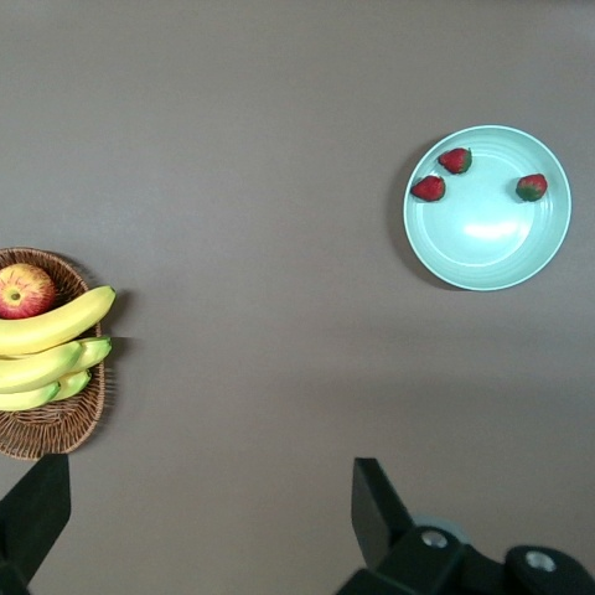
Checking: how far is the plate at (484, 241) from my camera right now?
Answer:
60.0 cm
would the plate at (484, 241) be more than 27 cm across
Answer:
No
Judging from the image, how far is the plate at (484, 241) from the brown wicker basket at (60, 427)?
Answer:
60.0 cm
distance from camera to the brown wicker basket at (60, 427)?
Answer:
64.0 cm
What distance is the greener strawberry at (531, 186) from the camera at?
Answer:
56.7 cm
